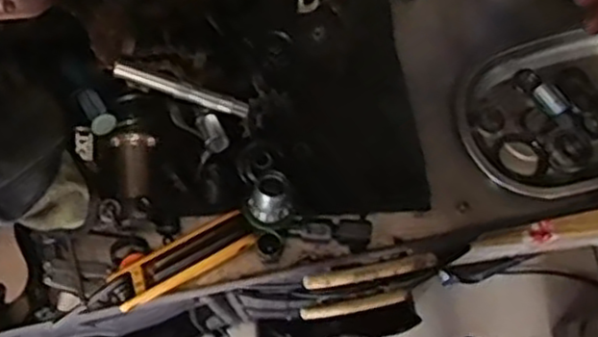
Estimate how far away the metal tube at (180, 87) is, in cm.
64.6
